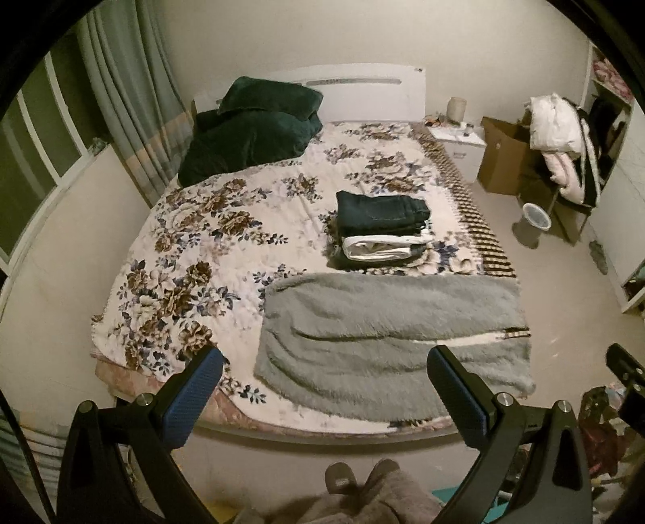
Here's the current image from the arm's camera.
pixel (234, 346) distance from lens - 0.69 m
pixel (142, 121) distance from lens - 1.01 m
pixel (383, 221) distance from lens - 0.71 m
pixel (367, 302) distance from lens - 0.70 m
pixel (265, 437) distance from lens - 0.62 m
